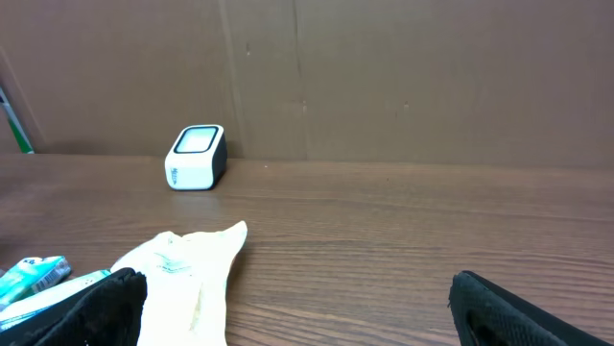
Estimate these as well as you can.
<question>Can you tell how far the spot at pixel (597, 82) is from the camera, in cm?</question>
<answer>47.5 cm</answer>
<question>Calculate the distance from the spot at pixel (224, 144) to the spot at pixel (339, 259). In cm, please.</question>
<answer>35.7 cm</answer>
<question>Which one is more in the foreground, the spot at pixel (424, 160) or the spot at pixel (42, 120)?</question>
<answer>The spot at pixel (424, 160)</answer>
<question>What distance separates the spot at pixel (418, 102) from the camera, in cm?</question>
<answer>55.4 cm</answer>
